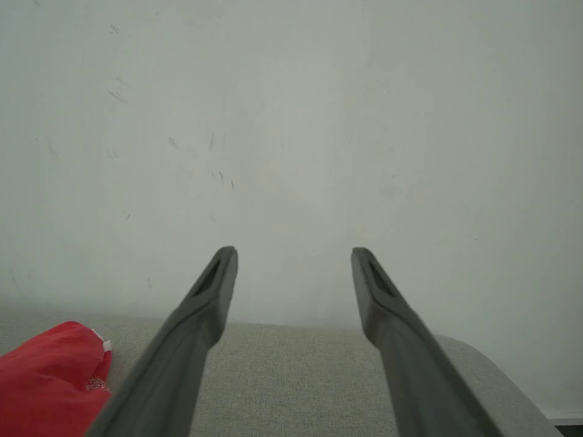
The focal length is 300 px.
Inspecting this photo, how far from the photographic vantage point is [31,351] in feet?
0.785

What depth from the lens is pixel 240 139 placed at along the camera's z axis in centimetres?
48.5

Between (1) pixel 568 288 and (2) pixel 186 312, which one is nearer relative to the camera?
(2) pixel 186 312

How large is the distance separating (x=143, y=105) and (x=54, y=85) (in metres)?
0.138

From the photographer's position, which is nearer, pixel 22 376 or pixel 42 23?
pixel 22 376

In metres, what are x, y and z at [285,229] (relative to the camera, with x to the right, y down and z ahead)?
(-0.011, 0.021, 0.537)

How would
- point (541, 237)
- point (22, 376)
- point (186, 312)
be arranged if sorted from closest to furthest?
1. point (186, 312)
2. point (22, 376)
3. point (541, 237)

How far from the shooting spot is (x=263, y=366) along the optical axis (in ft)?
1.202

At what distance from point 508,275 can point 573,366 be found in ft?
0.978

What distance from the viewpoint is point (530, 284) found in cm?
57.0

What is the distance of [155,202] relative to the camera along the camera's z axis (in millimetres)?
517

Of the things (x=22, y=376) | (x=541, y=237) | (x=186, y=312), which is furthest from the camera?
(x=541, y=237)

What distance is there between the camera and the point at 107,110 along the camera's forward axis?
46.8 cm

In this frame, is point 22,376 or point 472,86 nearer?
point 22,376

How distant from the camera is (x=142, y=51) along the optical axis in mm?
447

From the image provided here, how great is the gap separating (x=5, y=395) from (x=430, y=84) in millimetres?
592

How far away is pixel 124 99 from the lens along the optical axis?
1.522 feet

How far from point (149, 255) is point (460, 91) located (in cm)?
60.5

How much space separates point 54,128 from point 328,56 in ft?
1.477

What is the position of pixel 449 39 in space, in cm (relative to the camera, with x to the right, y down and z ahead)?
(24.4, -27.8, 45.2)

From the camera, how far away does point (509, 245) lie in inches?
21.58

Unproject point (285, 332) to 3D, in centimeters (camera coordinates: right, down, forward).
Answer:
(-1.0, 17.2, 45.2)

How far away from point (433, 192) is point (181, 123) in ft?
1.441
